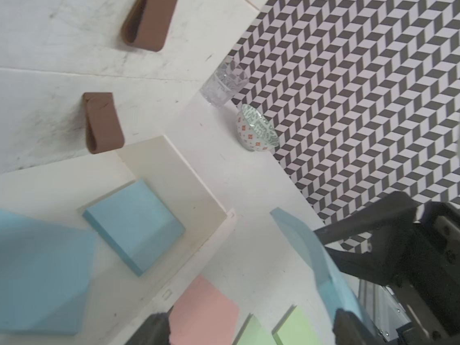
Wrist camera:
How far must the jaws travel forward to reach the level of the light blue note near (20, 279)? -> 8.1 cm.
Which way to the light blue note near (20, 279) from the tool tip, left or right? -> Left.
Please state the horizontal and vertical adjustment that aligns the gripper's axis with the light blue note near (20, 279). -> Left 16.4 cm, then down 7.4 cm.
